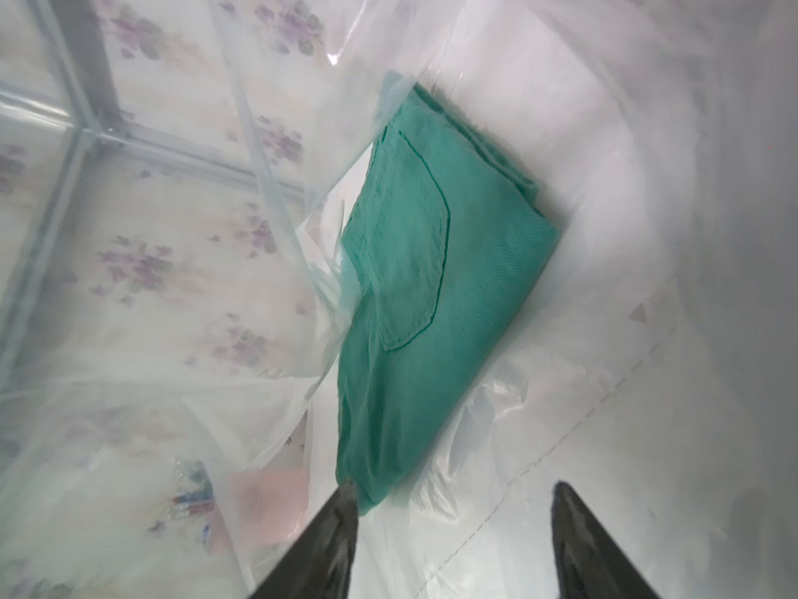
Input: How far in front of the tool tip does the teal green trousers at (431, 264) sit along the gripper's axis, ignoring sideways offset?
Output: 154 mm
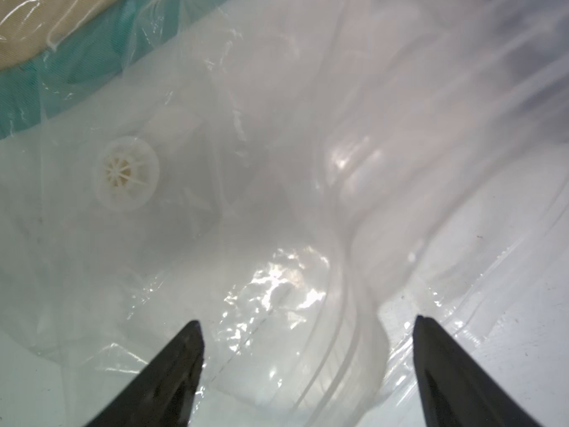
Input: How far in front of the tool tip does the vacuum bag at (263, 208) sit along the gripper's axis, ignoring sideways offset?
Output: 114 mm
